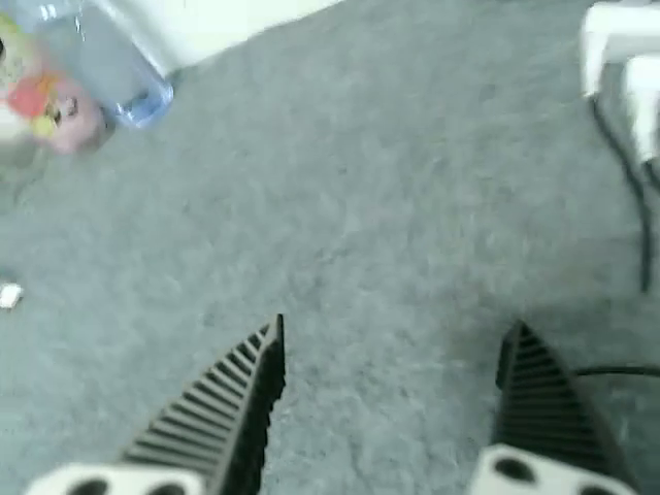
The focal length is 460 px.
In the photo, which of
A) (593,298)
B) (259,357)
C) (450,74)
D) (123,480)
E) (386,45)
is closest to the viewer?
(123,480)

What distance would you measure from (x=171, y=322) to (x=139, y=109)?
0.846 feet

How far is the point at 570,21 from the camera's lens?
350mm

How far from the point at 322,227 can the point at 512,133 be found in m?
0.15

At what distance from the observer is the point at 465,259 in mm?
288

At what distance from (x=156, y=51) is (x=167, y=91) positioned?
0.05m

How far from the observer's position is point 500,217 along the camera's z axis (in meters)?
0.29

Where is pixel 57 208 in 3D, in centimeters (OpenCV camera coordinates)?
(-27.5, -4.1, 47.3)

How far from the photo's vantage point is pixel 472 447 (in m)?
0.24

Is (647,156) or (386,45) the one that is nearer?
(647,156)

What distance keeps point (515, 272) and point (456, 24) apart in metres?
0.23

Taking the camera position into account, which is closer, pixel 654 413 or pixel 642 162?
pixel 654 413

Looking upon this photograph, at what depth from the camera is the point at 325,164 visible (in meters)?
0.37

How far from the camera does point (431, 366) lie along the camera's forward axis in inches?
10.40

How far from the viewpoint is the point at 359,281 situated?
1.005ft

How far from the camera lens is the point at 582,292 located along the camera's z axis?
25.7 centimetres

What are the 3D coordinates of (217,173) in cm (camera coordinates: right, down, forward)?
(-9.7, -6.6, 40.8)

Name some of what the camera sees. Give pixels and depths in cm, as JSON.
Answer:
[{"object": "bottle", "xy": [124, 71], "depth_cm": 46.1}]
